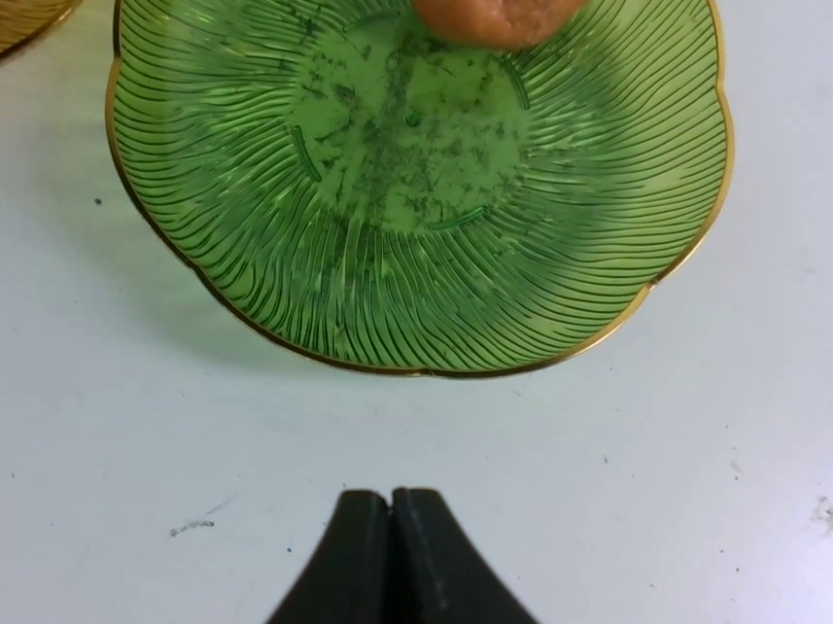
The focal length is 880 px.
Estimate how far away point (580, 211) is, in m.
0.380
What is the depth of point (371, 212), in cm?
37.9
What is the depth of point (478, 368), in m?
0.328
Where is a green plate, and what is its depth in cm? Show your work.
Position in the image: (399, 283)
Edge pixels: (117, 168), (732, 168)
Span in the image = 732 - 117 = 615 px
Real span ≈ 24.3 cm
Distance from the camera = focal length × real span / span in the image = 880 × 24.3 / 615 = 34.8 cm
